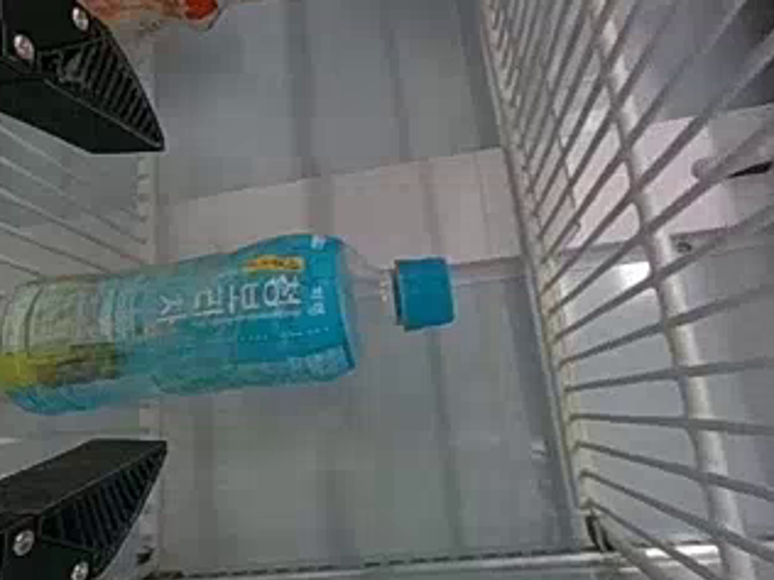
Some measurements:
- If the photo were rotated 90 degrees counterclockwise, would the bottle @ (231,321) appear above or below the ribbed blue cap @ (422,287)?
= below
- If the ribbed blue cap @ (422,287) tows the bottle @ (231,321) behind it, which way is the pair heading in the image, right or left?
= right
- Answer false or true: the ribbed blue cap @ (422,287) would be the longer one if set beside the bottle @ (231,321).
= false
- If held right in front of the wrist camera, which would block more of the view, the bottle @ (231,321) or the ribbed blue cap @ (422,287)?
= the bottle
